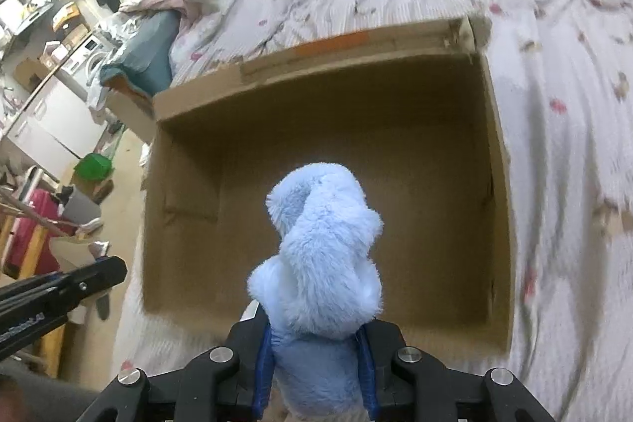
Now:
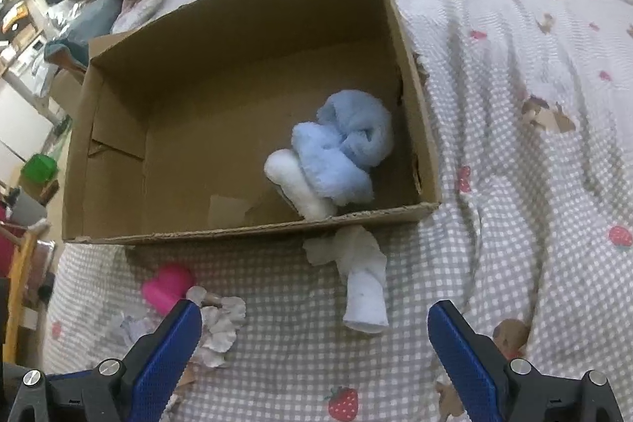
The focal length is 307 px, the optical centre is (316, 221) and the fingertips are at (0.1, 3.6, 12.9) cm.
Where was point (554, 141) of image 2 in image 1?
[617, 247]
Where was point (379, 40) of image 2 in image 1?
[468, 131]
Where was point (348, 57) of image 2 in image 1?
[433, 141]
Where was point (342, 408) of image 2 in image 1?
out of view
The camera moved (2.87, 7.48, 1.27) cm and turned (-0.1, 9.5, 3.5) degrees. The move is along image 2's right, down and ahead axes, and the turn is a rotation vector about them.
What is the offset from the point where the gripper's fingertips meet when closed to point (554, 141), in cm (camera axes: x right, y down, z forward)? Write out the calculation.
Same point in image 1: (617, 247)
Lens distortion: too large to triangulate
Depth ≈ 18.3 cm
Right of the camera ≈ 18.8 cm
Down from the camera ≈ -6.3 cm
Offset = (right, down, depth) - fingertips = (18.8, -6.3, 18.3) - (0.1, 3.6, 12.9) = (18.7, -9.9, 5.4) cm
Would closing now pinch that exact spot? no
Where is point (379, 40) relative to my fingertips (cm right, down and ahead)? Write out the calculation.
Same point in image 1: (468, 131)
Lens distortion: too large to triangulate
Depth ≈ 24.8 cm
Right of the camera ≈ 5.9 cm
Down from the camera ≈ -17.0 cm
Offset = (right, down, depth) - fingertips = (5.9, -17.0, 24.8) - (0.1, 3.6, 12.9) = (5.8, -20.6, 11.9) cm
Would closing now pinch that exact spot? no
